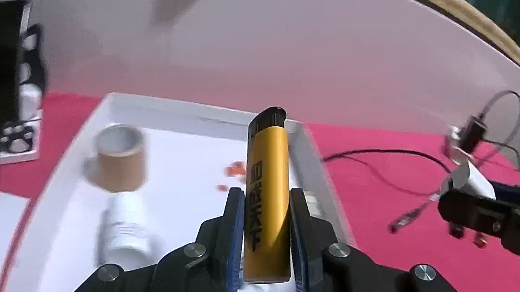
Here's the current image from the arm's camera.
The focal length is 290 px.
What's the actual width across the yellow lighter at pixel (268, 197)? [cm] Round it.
2 cm.
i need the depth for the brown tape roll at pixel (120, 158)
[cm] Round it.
22 cm.
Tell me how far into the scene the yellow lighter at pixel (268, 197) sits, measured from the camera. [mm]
112 mm.
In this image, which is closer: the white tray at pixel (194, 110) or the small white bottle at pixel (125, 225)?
The small white bottle.
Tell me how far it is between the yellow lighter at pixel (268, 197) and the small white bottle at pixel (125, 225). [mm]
128 mm.
